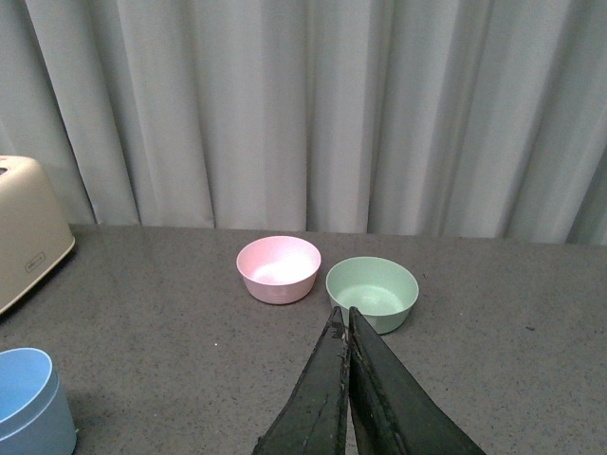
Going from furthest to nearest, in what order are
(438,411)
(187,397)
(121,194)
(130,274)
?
(121,194) → (130,274) → (187,397) → (438,411)

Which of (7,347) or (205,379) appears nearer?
(205,379)

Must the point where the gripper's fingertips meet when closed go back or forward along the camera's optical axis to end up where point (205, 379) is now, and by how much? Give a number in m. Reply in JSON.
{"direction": "forward", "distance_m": 0.319}

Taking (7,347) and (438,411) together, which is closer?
(438,411)

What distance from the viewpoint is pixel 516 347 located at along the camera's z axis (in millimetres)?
459

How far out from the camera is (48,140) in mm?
621

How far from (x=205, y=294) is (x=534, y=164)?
1.937 ft

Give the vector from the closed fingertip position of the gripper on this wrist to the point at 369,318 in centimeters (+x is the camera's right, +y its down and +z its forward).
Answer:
(7.0, 8.0, 34.8)

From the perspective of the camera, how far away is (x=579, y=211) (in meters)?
0.671

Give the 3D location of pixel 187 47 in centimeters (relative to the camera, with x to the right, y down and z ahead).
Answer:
(-17.2, -27.2, 55.2)

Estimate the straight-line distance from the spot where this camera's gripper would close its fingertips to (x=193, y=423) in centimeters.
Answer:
34.3

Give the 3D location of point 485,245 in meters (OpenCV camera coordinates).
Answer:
(0.317, 0.024, 0.659)

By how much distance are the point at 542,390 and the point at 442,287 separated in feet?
0.606

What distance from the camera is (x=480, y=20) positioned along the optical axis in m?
0.544

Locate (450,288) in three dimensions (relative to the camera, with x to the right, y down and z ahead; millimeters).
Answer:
(217, 84, 557)

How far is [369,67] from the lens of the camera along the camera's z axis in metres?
0.548

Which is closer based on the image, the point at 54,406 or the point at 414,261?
the point at 54,406

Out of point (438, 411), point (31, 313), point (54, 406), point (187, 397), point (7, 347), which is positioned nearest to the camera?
point (438, 411)

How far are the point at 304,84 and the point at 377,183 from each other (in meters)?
0.218

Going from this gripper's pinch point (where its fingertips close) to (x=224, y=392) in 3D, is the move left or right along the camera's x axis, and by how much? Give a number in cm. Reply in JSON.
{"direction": "left", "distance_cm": 9.4}

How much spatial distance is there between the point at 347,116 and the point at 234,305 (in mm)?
336

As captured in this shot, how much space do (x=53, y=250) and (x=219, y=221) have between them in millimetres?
271

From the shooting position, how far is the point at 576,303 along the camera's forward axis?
527 millimetres

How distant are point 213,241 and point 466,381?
449 millimetres

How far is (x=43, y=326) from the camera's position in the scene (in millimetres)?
492

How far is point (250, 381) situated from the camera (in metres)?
0.417

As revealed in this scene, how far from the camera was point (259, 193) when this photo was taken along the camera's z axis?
2.197 ft
